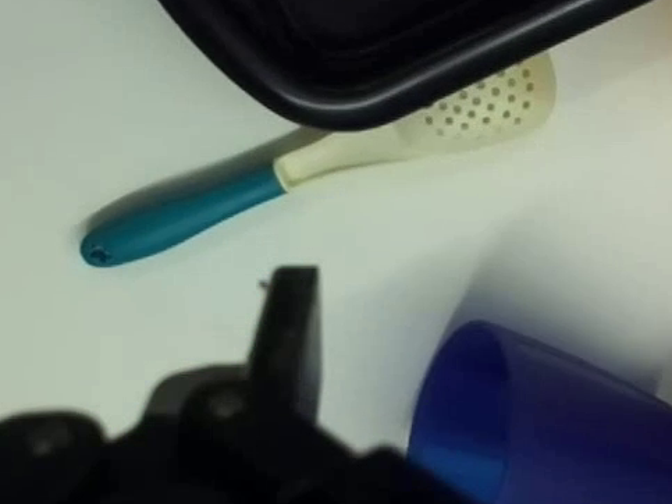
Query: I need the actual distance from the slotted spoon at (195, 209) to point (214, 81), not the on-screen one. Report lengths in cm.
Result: Approx. 4 cm.
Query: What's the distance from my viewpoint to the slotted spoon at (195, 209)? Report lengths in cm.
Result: Approx. 33 cm.
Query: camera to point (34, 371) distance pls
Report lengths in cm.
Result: Approx. 37 cm.
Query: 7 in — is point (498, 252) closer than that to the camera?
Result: No.
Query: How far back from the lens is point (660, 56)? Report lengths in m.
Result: Approx. 0.31 m.
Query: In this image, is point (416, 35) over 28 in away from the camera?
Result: No.
